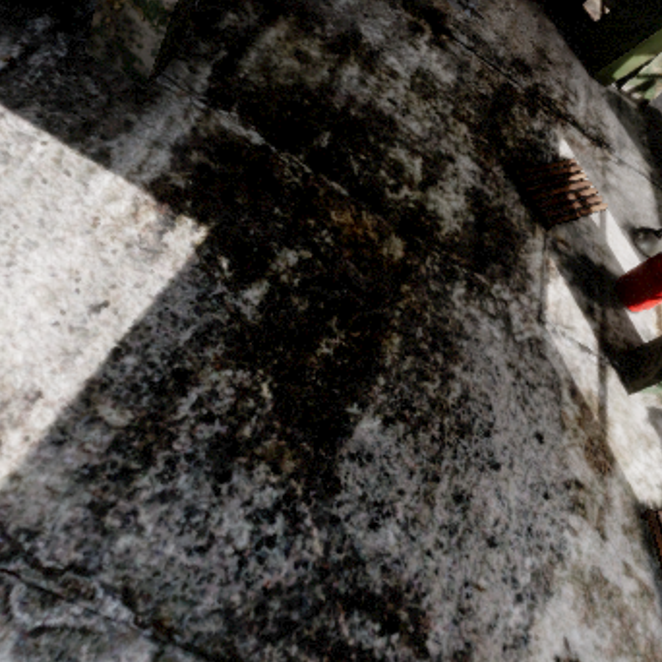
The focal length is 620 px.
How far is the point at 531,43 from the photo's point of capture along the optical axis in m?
8.81

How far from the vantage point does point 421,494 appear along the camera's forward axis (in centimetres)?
474

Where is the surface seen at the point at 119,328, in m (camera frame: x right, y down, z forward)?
(-1.35, -0.06, 4.20)

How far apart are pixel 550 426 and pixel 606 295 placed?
2.13 meters

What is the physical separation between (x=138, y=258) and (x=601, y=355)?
4.64m

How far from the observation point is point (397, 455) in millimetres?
4780

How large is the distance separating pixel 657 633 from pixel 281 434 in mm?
3470

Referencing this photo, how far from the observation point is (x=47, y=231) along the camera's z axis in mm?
4227

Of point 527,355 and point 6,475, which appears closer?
point 6,475

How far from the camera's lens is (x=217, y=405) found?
4.30 metres

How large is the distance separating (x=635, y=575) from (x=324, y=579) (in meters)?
2.85

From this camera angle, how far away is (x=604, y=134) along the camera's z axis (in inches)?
339

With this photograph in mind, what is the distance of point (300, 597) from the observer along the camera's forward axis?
409 cm

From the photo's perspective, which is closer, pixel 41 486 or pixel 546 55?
pixel 41 486

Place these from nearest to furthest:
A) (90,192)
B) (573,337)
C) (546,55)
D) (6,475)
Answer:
(6,475) → (90,192) → (573,337) → (546,55)

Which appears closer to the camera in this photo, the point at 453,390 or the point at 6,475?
the point at 6,475

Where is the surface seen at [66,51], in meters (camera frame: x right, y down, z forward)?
(-2.12, -2.27, 4.85)

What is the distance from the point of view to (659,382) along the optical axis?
599 centimetres

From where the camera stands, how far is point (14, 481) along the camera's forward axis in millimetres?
3642

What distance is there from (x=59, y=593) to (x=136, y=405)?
1.02 meters

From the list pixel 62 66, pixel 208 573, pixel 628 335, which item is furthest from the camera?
pixel 628 335

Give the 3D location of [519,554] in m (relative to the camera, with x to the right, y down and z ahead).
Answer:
(1.44, 1.63, 4.92)

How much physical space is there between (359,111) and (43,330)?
3.77 m
